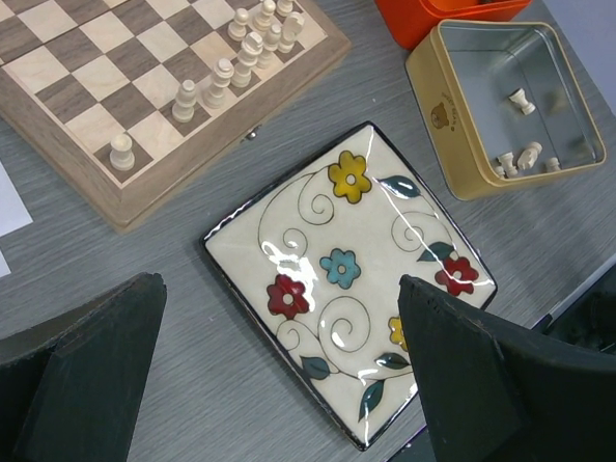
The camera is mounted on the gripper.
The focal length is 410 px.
Comparing the board seen at (82, 63) with the floral plate seen at (314, 253), the object closer to the gripper's fingertips is the floral plate.
Horizontal centring requires the orange tray seen at (414, 8) to move toward the left.
Toward the floral plate seen at (314, 253), the orange tray seen at (414, 8) must move in the image in this vertical direction: down.
